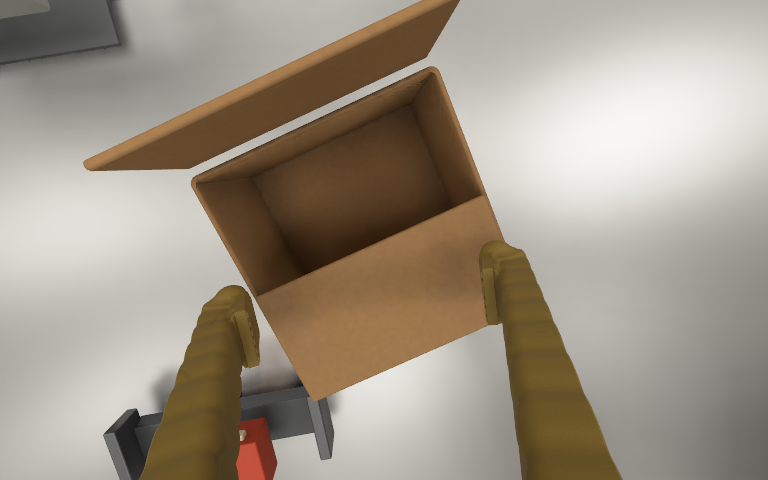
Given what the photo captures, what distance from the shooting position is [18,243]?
0.367m

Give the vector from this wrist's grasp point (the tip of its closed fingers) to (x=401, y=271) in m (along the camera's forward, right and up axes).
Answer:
(0.019, 0.022, 0.012)

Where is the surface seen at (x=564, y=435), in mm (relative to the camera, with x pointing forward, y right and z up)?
(80, 40, -43)

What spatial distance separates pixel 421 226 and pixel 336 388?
134mm

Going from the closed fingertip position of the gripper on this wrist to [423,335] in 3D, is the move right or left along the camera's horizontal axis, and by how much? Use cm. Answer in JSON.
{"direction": "right", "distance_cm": 3.8}

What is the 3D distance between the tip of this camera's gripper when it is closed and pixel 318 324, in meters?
0.050

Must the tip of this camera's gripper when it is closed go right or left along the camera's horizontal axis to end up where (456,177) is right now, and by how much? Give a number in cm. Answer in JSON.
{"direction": "right", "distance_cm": 7.0}

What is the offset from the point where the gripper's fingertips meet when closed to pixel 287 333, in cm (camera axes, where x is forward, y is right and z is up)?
(2.3, -5.8, -3.2)

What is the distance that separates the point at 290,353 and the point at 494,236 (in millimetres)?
165

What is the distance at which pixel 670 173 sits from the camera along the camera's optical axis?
0.390 metres

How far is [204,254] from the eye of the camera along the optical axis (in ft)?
1.245

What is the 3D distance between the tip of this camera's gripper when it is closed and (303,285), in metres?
0.048

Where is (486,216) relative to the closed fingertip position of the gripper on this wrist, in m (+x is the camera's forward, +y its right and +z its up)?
(0.014, 0.079, 0.049)

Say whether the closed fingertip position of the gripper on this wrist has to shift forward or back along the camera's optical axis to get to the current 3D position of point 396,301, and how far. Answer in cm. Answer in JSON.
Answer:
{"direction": "forward", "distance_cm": 2.3}

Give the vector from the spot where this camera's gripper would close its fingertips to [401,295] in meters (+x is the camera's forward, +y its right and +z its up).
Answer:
(0.022, 0.022, -0.005)

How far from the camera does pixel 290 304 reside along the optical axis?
250 mm

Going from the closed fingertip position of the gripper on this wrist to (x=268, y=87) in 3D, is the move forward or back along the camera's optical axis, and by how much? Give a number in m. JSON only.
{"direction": "back", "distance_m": 0.082}

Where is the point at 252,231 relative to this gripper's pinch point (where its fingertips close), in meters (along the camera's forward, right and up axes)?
(0.068, -0.099, 0.040)

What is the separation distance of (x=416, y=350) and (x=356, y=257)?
8.2 centimetres

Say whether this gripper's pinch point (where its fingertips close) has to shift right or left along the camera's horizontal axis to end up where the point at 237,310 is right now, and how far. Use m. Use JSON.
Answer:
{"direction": "left", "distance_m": 0.066}
